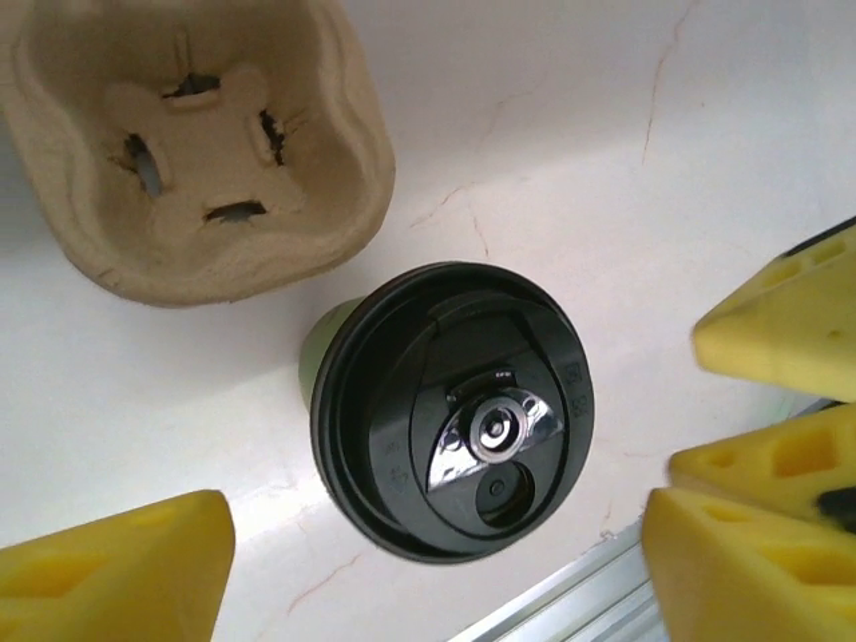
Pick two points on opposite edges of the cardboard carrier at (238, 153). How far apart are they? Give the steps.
Real span ≈ 10.8 cm
Endpoints: (18, 153), (393, 153)
Span in the image = 393 − 18 = 375 px
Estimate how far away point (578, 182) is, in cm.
29.8
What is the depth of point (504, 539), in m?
0.147
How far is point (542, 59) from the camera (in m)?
0.283
